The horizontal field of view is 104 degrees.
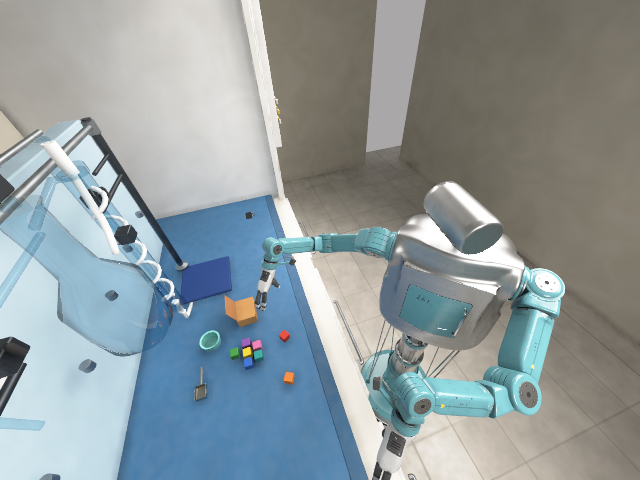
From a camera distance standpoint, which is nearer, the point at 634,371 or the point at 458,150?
the point at 634,371

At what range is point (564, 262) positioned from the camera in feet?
7.86

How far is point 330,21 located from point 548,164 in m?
2.85

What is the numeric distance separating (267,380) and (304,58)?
11.727ft

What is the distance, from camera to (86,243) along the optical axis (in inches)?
43.12

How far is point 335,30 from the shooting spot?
310.0cm

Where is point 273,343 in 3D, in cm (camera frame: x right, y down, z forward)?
(-23.6, 52.5, 127.7)

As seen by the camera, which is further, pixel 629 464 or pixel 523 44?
pixel 523 44

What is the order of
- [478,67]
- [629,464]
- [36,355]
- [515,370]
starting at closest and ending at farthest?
1. [515,370]
2. [36,355]
3. [629,464]
4. [478,67]

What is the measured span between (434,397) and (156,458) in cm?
109.7

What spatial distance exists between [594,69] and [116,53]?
3.22 meters

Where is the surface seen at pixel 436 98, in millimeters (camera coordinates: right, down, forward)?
(1566, -1902, 3385)

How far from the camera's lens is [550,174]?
7.615ft

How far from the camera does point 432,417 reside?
1.75 metres

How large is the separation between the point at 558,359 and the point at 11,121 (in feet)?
13.27

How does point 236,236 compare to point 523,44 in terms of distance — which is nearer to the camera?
point 236,236

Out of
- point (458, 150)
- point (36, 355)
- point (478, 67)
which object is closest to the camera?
point (36, 355)

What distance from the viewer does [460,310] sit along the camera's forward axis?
0.83 metres

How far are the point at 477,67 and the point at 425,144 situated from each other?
3.843 ft

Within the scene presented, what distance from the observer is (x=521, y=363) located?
2.064ft

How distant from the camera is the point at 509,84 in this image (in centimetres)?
246.3

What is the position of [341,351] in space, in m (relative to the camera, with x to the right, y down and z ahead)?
(0.109, 0.566, 1.279)

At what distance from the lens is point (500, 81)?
253.7cm
